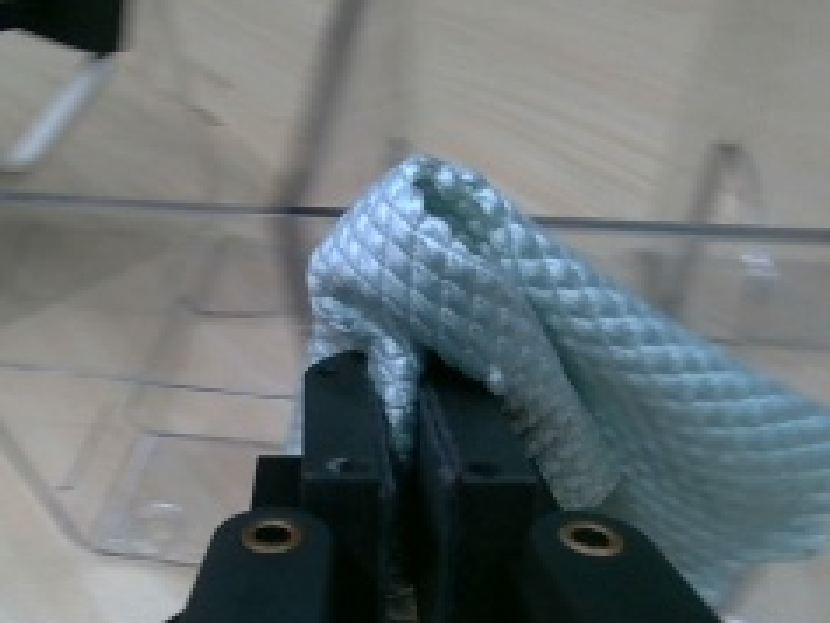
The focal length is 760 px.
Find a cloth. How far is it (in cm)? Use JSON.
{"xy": [674, 442], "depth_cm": 9.5}
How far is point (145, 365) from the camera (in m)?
0.259
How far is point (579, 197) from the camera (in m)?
0.294
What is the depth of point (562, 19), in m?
0.398
